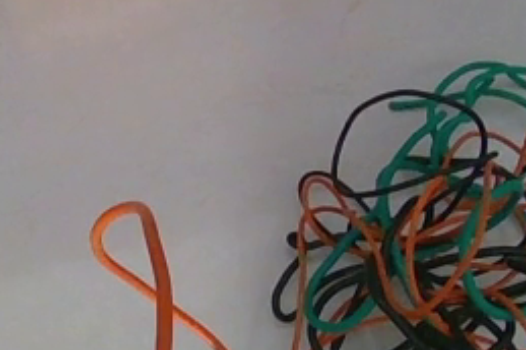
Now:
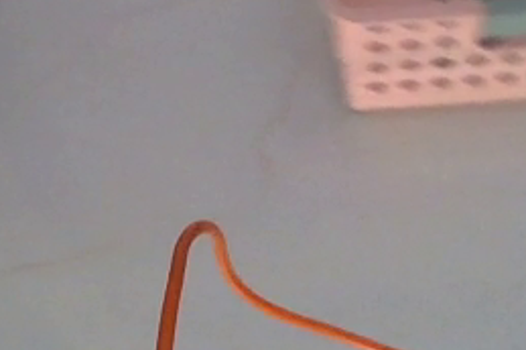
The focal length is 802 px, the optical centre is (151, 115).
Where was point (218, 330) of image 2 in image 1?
out of view
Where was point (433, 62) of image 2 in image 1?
out of view
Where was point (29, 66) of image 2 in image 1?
out of view
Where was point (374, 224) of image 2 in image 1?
[39, 102]
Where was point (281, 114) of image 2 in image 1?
out of view
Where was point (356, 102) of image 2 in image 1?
out of view
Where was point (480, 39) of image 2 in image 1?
out of view
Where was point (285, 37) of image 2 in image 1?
out of view
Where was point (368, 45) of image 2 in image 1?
out of view
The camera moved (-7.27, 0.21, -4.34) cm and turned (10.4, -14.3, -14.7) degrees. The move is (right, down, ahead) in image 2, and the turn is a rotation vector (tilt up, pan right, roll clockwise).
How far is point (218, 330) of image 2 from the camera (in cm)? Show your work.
Match in image 1: out of view, so can't triangulate
Depth ≈ 35.7 cm
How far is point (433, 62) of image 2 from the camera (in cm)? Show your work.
Match in image 1: out of view, so can't triangulate
Depth ≈ 36.1 cm
